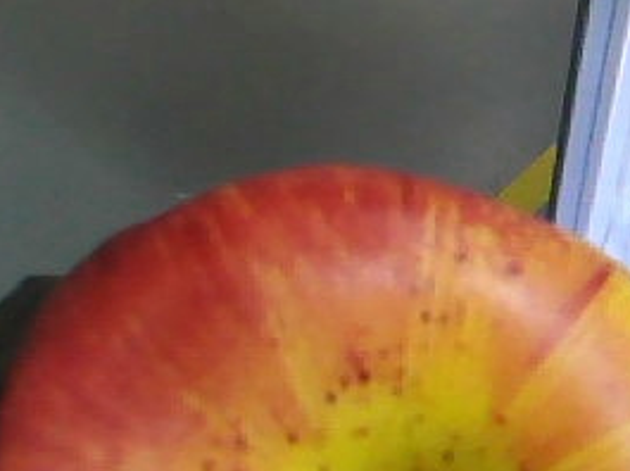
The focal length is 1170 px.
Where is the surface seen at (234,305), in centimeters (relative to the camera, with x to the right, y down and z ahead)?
(-0.6, 0.5, 9.4)

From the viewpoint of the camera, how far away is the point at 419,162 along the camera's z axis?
61.87 inches

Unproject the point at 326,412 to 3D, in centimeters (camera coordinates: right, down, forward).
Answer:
(0.1, 1.3, 9.2)

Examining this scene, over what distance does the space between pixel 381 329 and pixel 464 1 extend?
5.789ft

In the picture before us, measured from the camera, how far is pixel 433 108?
1645 mm

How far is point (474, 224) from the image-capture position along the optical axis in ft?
0.326

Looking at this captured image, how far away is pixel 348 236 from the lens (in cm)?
9.7

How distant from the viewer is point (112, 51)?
1750 millimetres

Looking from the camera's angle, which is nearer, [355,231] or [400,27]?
[355,231]

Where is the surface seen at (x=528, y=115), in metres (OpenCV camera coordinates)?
(0.300, -0.167, 1.631)

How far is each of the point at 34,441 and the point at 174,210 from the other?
0.023 meters

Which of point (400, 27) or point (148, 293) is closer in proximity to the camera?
point (148, 293)

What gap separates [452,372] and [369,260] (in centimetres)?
1.1

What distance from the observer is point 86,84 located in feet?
5.578

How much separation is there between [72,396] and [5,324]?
15 mm

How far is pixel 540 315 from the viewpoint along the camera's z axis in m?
0.096

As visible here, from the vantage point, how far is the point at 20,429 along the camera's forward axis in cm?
9.3

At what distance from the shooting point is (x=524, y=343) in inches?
3.75

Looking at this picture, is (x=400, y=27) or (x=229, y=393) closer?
(x=229, y=393)

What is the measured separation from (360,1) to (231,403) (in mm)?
1762
